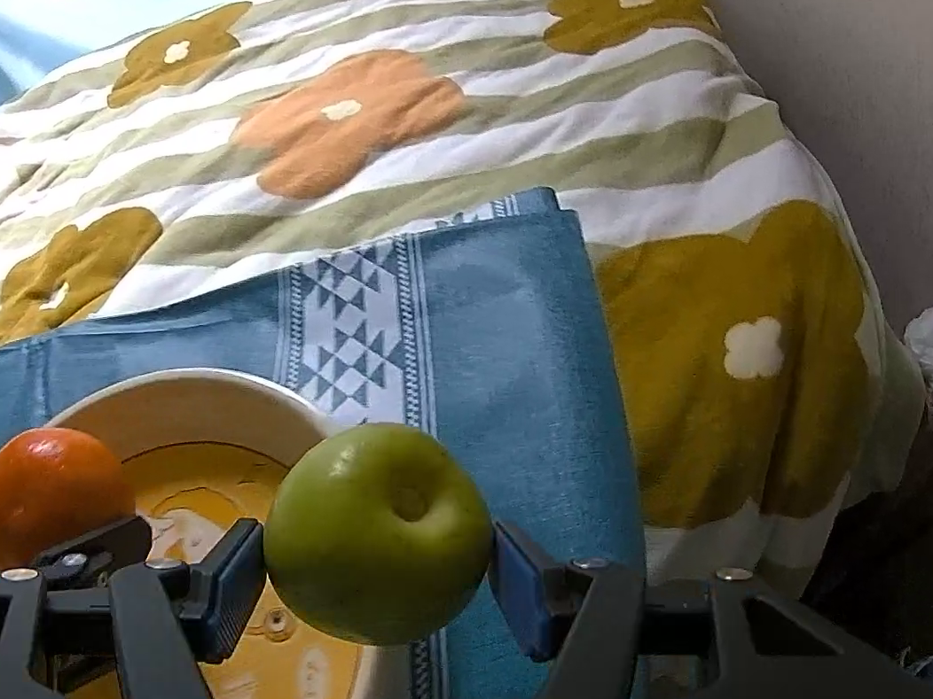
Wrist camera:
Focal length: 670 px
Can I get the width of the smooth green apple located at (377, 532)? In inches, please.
about 1.8 inches
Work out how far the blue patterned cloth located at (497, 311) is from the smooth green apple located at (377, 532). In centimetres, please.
about 17.0 centimetres
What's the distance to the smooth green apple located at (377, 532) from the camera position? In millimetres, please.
about 123 millimetres
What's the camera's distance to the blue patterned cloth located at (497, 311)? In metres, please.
about 0.274 metres
